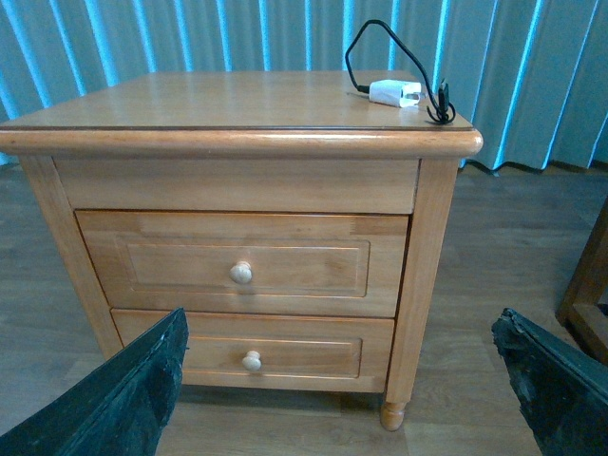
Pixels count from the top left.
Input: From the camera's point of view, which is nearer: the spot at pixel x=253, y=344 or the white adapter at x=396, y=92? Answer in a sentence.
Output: The closer one is the white adapter at x=396, y=92.
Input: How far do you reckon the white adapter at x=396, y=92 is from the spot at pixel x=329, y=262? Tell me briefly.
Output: Around 20.1 cm.
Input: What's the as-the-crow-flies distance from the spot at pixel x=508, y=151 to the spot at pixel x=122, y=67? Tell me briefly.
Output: Approximately 150.8 cm.
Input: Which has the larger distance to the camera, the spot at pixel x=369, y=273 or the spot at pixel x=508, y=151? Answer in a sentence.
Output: The spot at pixel x=508, y=151 is further away.
